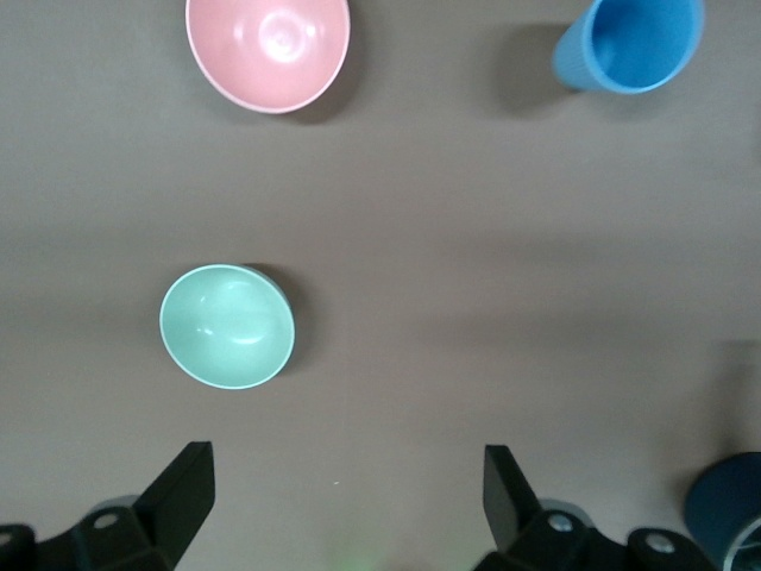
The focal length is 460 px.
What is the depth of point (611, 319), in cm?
51.5
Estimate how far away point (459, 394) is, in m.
0.544
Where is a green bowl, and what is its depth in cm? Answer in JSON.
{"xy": [226, 320], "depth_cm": 51.5}
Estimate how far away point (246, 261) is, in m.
0.498
